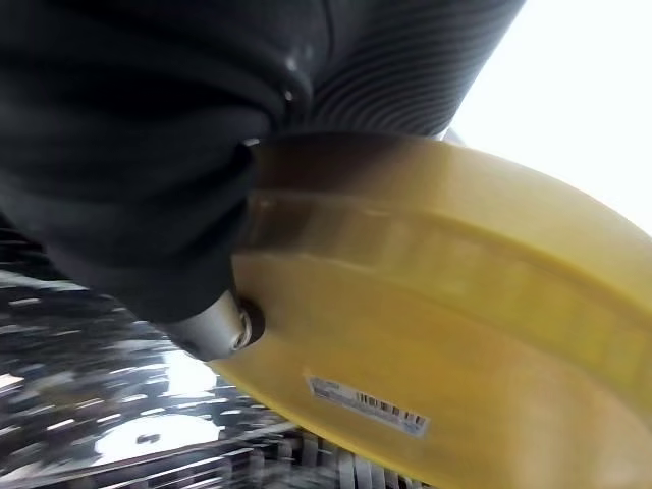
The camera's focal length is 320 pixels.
how far away is pixel 405,114 from the camera in this shot
Answer:
8.4 centimetres
I want the depth gap: how far behind pixel 469,199 is pixel 317,364?
Answer:
7.9 centimetres
I want to know how far pixel 422,220 is from pixel 365,96.
Answer:
3.2 centimetres
What's the range from the camera to pixel 381,91?
Answer:
7.5 centimetres
How far away does pixel 365,96 sit from the point where this was shot?
Answer:
7.5 centimetres
Camera-to-pixel 530,202 range?
Answer:
8.1 centimetres
I'd like to know the distance between pixel 530,202 and pixel 317,364.
Answer:
11.5 centimetres
